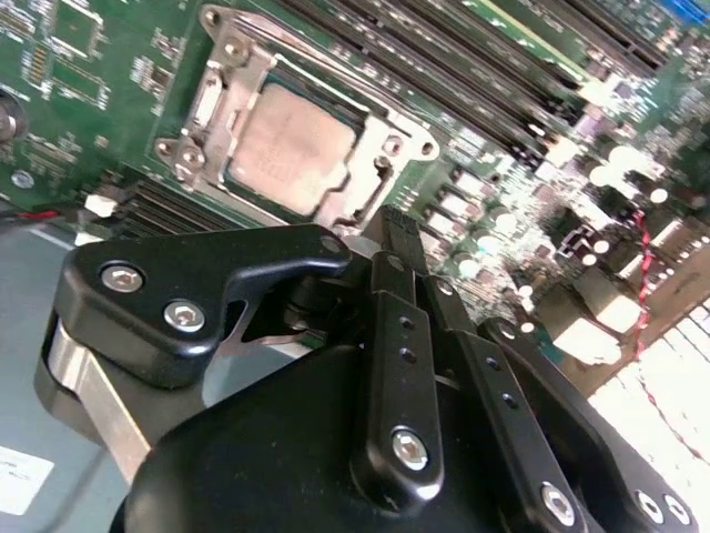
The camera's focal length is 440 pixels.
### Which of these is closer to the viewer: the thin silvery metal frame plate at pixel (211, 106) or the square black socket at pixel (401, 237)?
square black socket

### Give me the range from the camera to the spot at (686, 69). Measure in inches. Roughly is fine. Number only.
6

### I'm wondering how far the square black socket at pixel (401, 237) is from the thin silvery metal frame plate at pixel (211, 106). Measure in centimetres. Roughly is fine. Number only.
9

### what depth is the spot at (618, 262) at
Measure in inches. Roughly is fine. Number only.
8

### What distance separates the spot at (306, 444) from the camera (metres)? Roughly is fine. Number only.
0.06

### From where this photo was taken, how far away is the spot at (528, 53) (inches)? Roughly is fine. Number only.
6

